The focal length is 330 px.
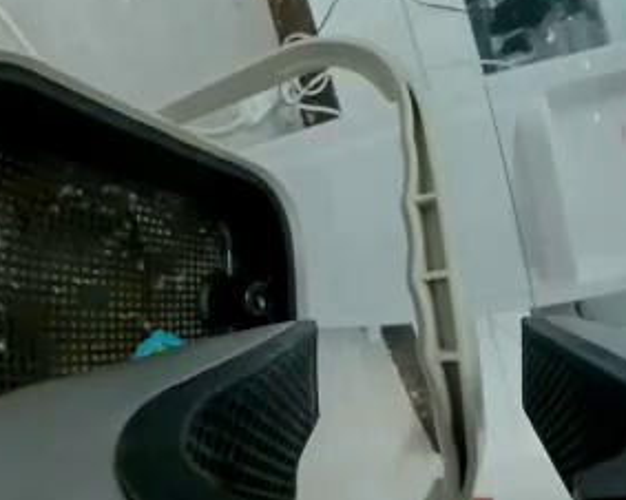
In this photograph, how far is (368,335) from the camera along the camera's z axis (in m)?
0.835

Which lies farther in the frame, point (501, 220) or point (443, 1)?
point (443, 1)

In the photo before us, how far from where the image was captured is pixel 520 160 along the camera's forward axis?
287mm

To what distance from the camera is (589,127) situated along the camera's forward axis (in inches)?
10.35

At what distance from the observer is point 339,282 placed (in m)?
0.480

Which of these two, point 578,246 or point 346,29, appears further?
point 346,29

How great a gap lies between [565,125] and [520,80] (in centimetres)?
7.9

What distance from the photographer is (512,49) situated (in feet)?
2.233

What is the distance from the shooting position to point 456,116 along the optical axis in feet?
0.998

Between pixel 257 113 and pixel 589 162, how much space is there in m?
0.512

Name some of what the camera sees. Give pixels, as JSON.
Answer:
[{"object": "thin handle", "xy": [421, 213]}, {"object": "container", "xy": [58, 235]}]

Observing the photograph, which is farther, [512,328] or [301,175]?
[512,328]

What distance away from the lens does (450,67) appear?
1.689ft

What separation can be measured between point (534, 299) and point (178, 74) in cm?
58.9

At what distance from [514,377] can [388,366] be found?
34.0cm

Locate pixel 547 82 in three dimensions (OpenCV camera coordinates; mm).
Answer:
(227, -159, 245)

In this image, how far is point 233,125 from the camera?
0.522m

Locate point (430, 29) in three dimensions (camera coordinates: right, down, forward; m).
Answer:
(0.200, -0.402, 0.497)
